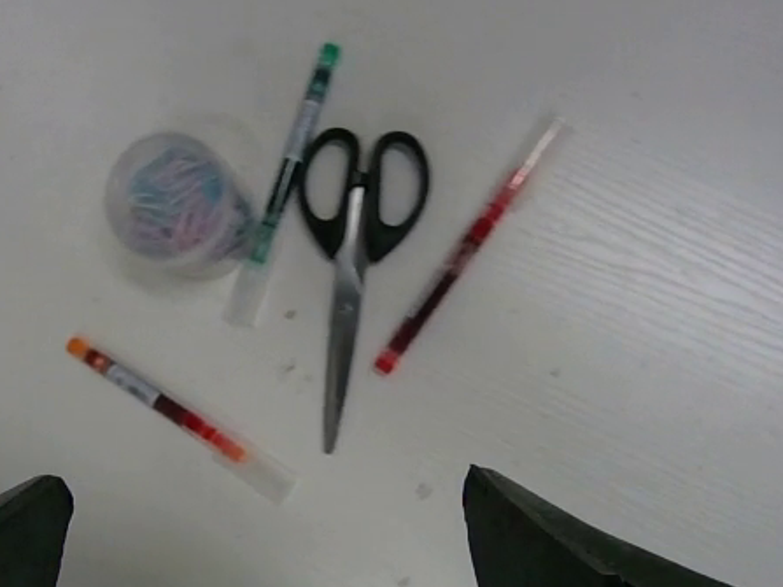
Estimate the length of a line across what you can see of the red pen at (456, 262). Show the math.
Physical size ≈ 14.4 cm
Endpoints: (378, 373), (559, 119)
Size in the image = √((559 - 378)² + (373 - 119)²) = 312 px
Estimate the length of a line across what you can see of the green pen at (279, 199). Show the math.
Physical size ≈ 14.4 cm
Endpoints: (238, 323), (331, 44)
Size in the image = √((331 - 238)² + (323 - 44)²) = 294 px
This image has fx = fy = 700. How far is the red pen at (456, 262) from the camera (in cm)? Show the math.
Depth = focal length · physical size / size in the image = 700 · 14.4 / 312 = 32.3 cm
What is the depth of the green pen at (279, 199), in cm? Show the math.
Depth = focal length · physical size / size in the image = 700 · 14.4 / 294 = 34.3 cm
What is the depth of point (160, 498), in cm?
36.3
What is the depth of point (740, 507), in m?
0.306
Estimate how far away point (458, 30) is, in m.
0.326
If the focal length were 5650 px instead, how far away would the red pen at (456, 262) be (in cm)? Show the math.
Depth = focal length · physical size / size in the image = 5650 · 14.4 / 312 = 260.8 cm
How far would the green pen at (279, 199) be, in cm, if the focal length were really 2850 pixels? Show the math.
Depth = focal length · physical size / size in the image = 2850 · 14.4 / 294 = 139.6 cm
